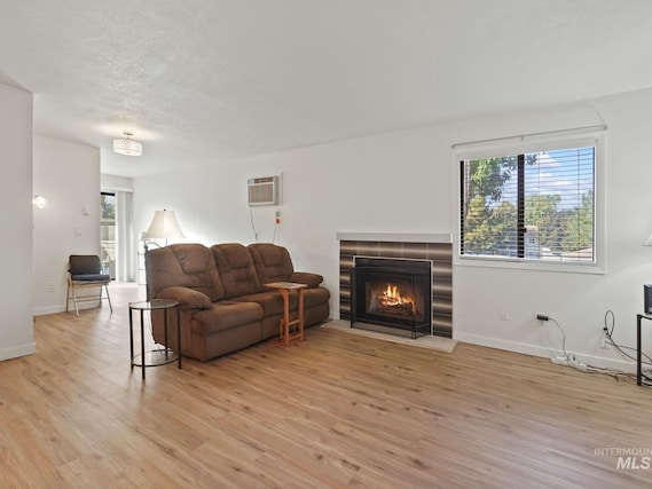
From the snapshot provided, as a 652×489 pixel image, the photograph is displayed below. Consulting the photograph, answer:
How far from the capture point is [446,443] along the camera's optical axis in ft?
6.74

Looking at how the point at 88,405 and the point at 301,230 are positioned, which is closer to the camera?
the point at 88,405

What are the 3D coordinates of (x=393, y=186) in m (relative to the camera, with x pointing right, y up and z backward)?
(0.83, 0.73, -4.39)

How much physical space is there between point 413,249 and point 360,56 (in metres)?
2.37

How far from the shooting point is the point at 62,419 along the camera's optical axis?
2.16m

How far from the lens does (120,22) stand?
6.81 ft

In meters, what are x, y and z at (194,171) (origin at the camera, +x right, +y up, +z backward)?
(-2.54, 1.41, -6.61)

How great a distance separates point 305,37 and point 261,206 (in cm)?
359

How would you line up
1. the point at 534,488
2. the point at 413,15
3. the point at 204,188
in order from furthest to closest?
the point at 204,188 > the point at 413,15 > the point at 534,488

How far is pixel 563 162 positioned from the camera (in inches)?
138

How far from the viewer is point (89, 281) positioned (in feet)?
16.2

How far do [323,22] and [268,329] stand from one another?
2928 mm

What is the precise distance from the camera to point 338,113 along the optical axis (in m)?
3.74

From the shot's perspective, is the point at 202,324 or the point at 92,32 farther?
the point at 202,324

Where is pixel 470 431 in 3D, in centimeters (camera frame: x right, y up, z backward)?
(88, -115, -220)

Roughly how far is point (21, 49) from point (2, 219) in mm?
1562

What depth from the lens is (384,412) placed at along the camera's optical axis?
7.83 feet

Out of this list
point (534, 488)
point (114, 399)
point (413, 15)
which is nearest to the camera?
point (534, 488)

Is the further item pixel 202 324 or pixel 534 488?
pixel 202 324

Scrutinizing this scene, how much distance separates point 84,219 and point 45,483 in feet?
15.5

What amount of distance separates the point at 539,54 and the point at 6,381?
15.5ft

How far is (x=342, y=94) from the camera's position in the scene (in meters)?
3.22

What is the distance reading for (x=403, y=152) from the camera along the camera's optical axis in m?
4.30
